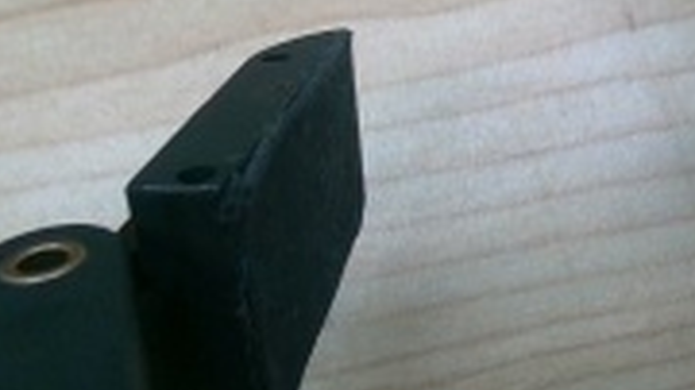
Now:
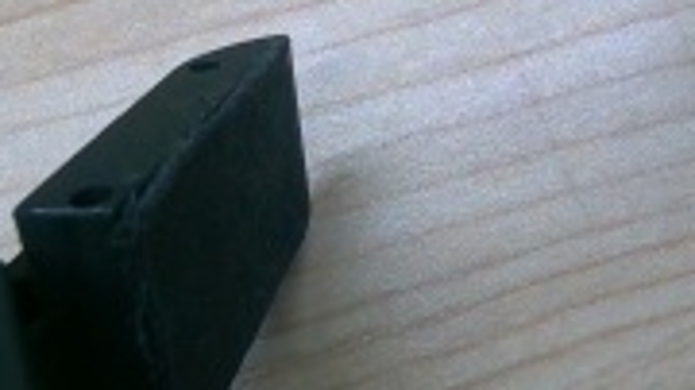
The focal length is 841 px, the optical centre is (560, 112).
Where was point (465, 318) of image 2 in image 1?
[469, 383]
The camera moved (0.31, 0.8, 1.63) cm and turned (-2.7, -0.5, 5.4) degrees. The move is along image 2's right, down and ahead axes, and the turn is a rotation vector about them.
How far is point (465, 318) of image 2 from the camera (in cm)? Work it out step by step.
In image 1: (469, 383)
Lens distortion: small
With the camera's turn undone = (469, 383) rotated by (2.7, 0.5, -5.4) degrees = (501, 347)
Disparity in x = 501 - 465 = 36 px
Pixels from centre = 501 - 560 = -59 px
Depth = (focal length * move right - pixels from centre * move ahead) / disparity = (841 * 0.31 - (-59) * 1.63) / 36 = (260.71 - (-96.17)) / 36 = 356.88 / 36 = 9.9 cm
